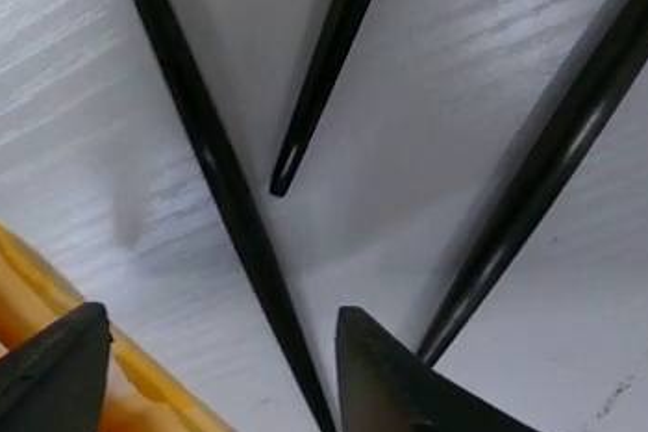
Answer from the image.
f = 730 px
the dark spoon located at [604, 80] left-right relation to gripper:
Right
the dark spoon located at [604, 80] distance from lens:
132mm
